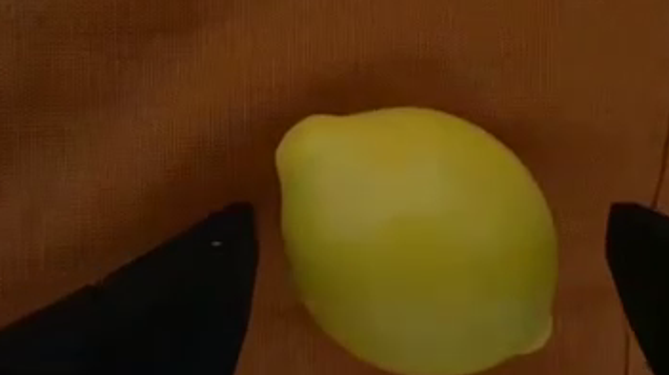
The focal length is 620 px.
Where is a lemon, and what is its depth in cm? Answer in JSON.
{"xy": [416, 240], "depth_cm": 9.2}
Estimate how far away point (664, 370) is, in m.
0.091
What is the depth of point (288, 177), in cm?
9.7
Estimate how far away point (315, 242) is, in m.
0.095
